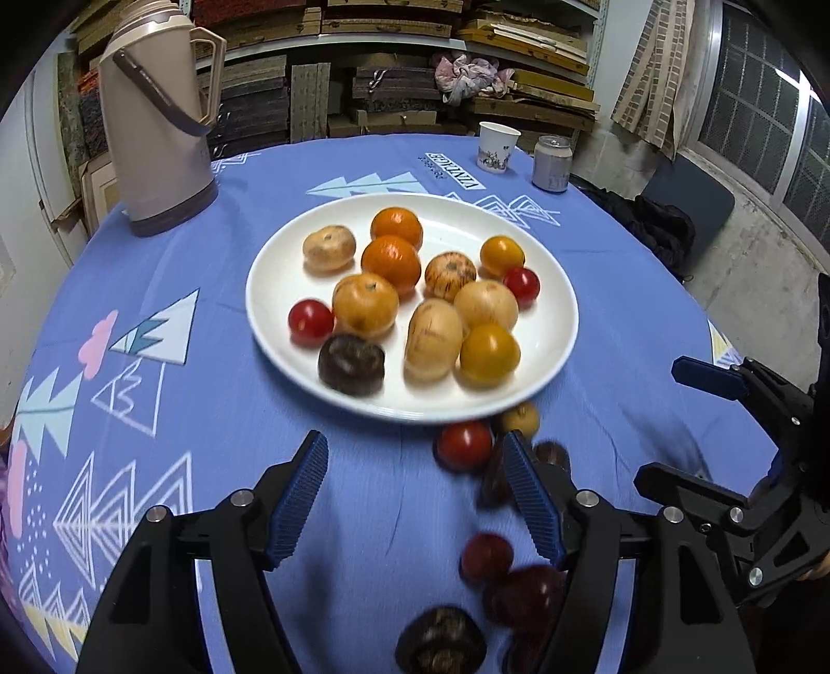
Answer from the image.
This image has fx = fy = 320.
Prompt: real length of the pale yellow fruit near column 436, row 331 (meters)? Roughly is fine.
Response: close to 0.05 meters

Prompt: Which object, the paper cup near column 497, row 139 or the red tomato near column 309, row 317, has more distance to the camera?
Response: The paper cup is deeper.

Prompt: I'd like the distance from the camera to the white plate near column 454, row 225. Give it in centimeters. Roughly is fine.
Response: Approximately 31 centimeters.

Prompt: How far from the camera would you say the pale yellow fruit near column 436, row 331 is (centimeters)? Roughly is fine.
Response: Looks like 18 centimeters.

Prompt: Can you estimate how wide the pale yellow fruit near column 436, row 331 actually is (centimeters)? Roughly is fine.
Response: It measures about 3 centimeters.

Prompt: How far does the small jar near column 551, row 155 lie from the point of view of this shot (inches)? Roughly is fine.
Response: About 16 inches.

